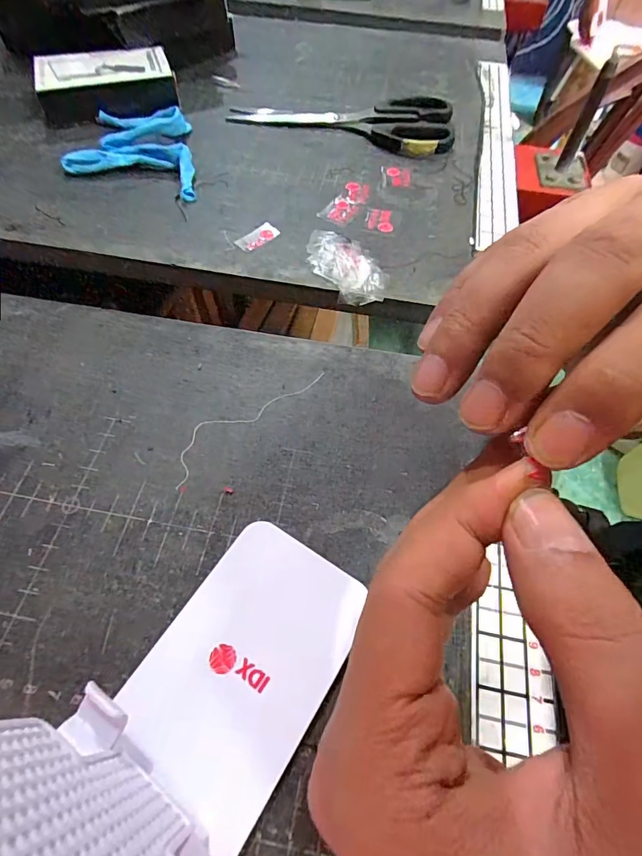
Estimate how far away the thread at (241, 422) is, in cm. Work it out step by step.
Edge pixels: (175, 488), (324, 372)
True size ≈ 10.3 cm
Size in pixels = sqrt((324 - 175)^2 + (488 - 372)^2) = 189 px
Focal length ≈ 420 px
Distance from the camera = focal length * true size / size in pixels = 420 * 10.3 / 189 = 22.9 cm
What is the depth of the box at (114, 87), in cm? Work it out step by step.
Edge pixels: (35, 94), (172, 73)
True size ≈ 12.6 cm
Size in pixels = sqrt((172 - 35)^2 + (94 - 73)^2) = 139 px
Distance from the camera = focal length * true size / size in pixels = 420 * 12.6 / 139 = 38.1 cm
